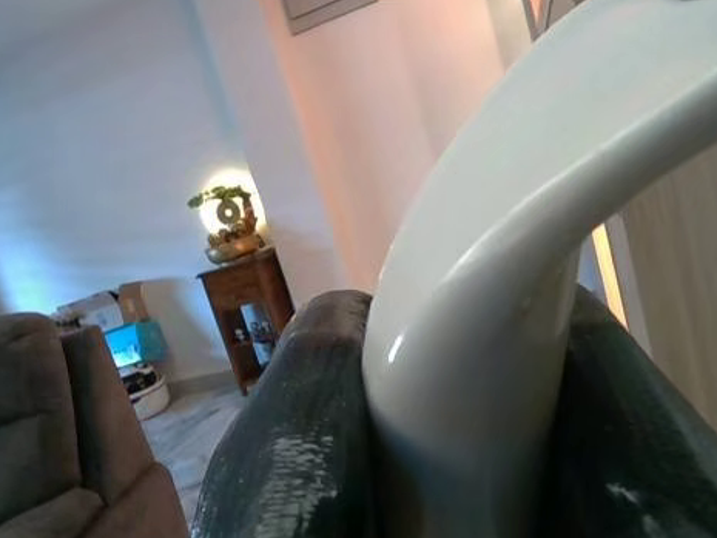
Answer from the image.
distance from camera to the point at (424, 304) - 58 millimetres
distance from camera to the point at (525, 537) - 73 millimetres
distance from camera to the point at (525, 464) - 66 millimetres
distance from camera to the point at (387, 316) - 64 millimetres
